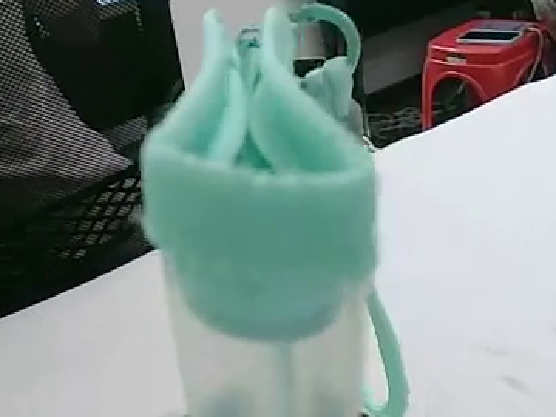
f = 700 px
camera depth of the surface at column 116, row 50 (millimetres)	814
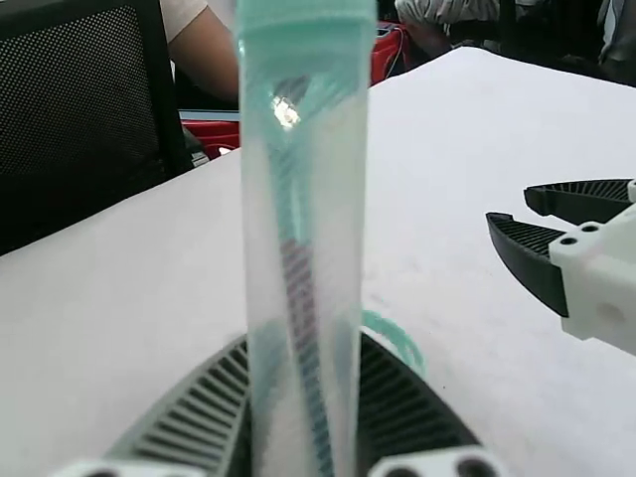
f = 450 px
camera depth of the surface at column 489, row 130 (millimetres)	486
